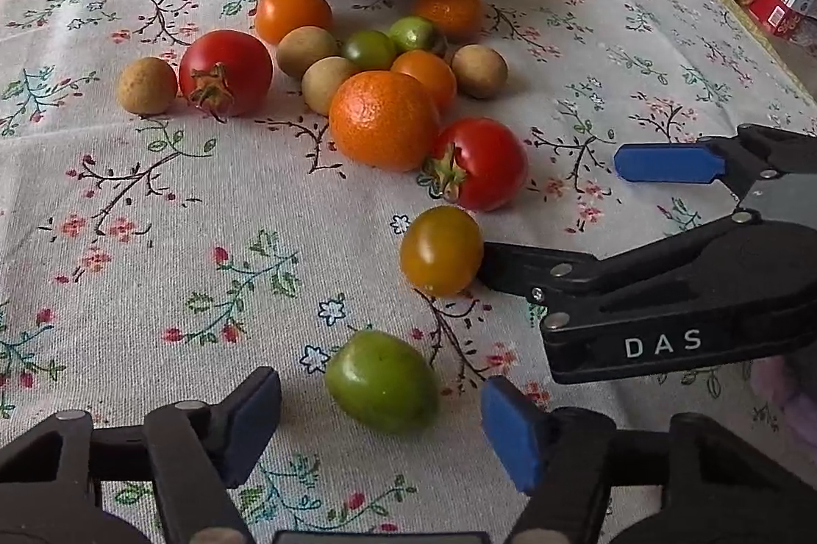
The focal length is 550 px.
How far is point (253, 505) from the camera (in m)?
0.14
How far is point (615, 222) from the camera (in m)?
0.23
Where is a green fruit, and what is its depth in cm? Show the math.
Pixel: (383, 380)
Opposite edges: (336, 354), (434, 415)
Span in the image = √((434 - 336)² + (415 - 354)²) = 115 px
Physical span ≈ 3.3 cm
Distance = focal length × physical span / span in the image = 550 × 3.3 / 115 = 15.8 cm
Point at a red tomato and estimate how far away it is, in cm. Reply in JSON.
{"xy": [482, 162], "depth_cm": 19.9}
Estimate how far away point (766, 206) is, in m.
0.15
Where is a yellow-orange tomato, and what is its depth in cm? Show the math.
Pixel: (442, 250)
Opposite edges: (423, 293), (460, 208)
Span in the image = √((460 - 423)² + (293 - 208)²) = 93 px
Physical span ≈ 3.1 cm
Distance = focal length × physical span / span in the image = 550 × 3.1 / 93 = 18.3 cm
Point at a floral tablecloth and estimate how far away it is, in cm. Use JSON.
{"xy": [30, 195], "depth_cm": 18.1}
